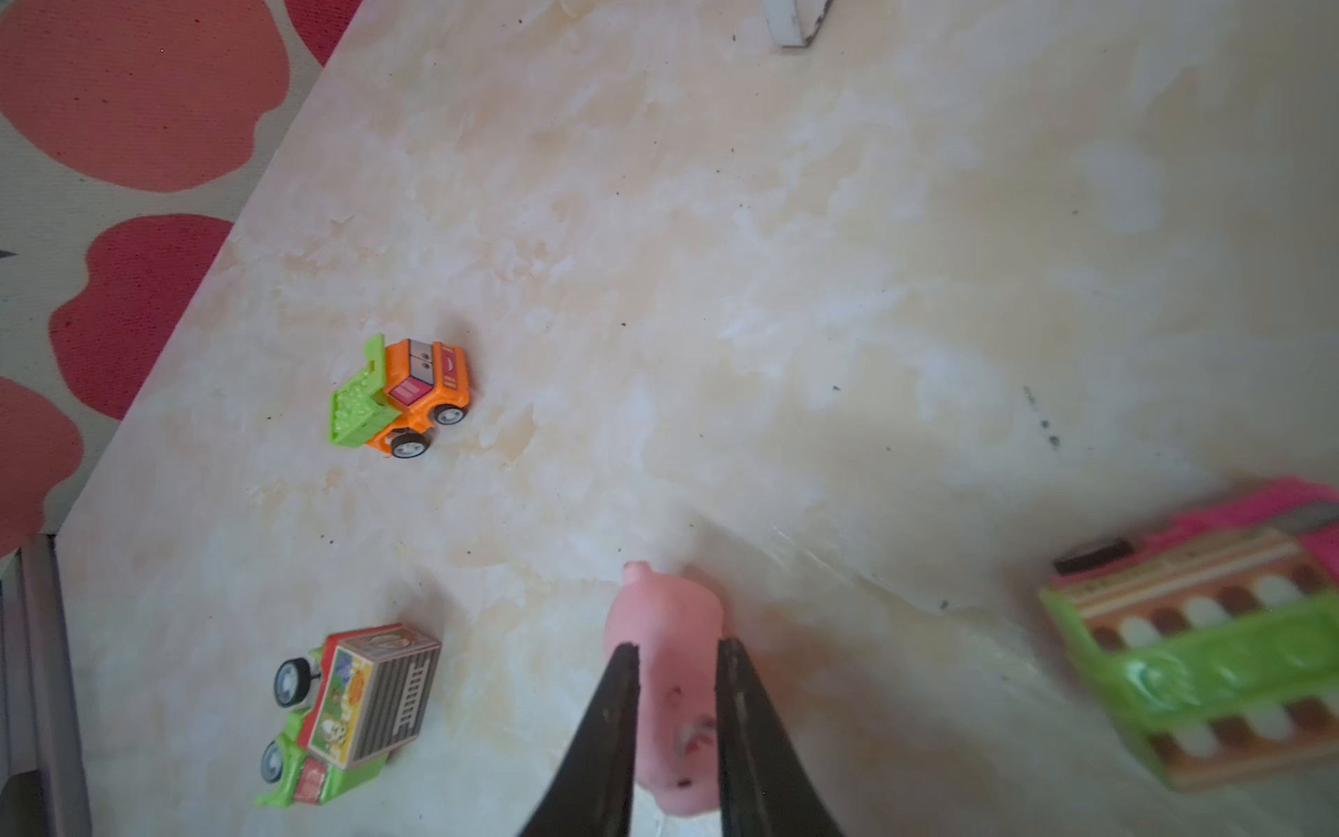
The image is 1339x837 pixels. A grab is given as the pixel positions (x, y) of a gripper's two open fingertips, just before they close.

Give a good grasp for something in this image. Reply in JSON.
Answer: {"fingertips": [[409, 326], [435, 489]]}

